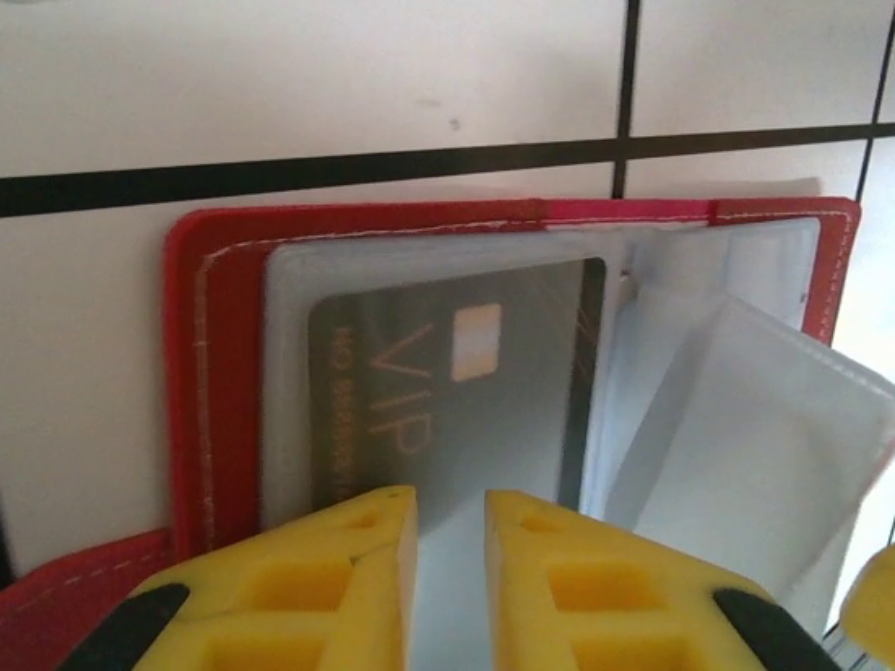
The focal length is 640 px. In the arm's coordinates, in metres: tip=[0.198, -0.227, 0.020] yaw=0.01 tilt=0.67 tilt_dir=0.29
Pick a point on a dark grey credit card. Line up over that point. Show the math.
Dark grey credit card: pixel (445, 377)
Spot straight below the gripper: (425, 497)
Gap right in the picture: about 0.004 m
Gap up in the picture: about 0.019 m
Picture right, in the arm's axes = (cos(yaw), sin(yaw)) = (cos(0.01), sin(0.01)) = (1.000, 0.010)
Picture up, in the arm's axes = (-sin(yaw), cos(yaw)) = (-0.010, 1.000)
Move = gap right * picture right + gap up * picture up = 0.004 * (1.000, 0.010) + 0.019 * (-0.010, 1.000) = (0.004, 0.019) m
Goal = tip + move = (0.198, -0.227) + (0.004, 0.019) = (0.202, -0.208) m
Distance to move = sqrt(0.004^2 + 0.019^2) = 0.019 m
Lined up to begin with (within 0.02 m)? 0.019 < 0.02, so yes
